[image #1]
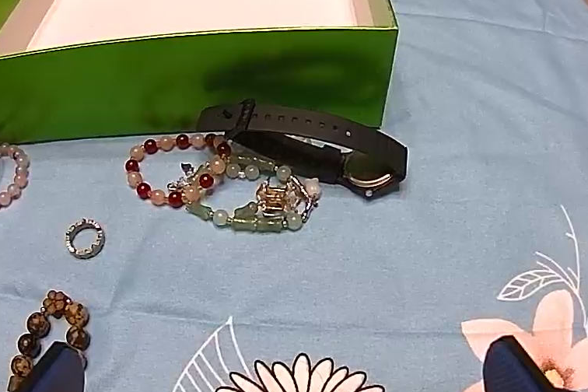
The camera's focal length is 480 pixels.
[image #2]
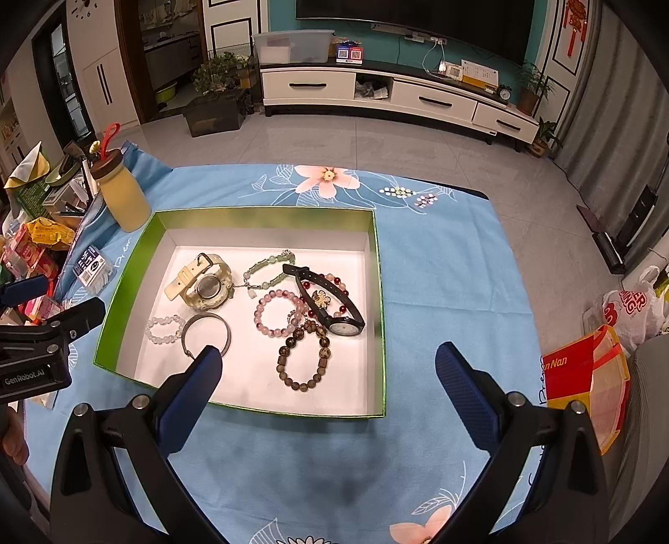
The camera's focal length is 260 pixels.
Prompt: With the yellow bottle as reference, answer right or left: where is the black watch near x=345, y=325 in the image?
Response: right

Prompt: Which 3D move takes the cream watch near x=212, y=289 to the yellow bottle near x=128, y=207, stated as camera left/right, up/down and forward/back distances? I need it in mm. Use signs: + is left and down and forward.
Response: [196, -127, 44]

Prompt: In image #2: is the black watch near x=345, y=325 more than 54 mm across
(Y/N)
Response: N.

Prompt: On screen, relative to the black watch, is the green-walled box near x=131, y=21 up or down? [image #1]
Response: up

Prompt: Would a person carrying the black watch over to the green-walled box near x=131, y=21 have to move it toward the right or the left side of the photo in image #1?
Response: left

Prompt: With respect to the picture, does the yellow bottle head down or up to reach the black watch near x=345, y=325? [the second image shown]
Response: down

